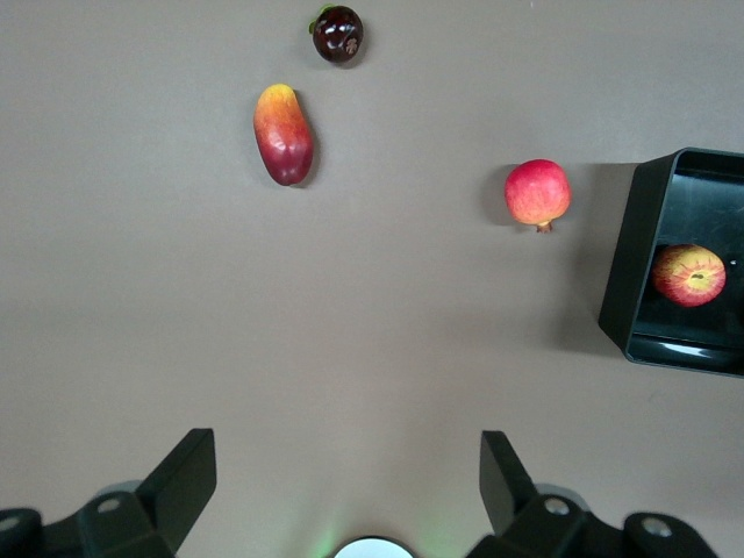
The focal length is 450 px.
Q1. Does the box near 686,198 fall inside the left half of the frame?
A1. no

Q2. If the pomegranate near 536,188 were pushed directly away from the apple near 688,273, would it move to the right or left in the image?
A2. left

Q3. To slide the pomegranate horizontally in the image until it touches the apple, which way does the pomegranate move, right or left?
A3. right

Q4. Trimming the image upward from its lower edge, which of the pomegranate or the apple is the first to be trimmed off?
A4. the apple

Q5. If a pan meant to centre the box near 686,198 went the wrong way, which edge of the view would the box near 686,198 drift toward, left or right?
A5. right

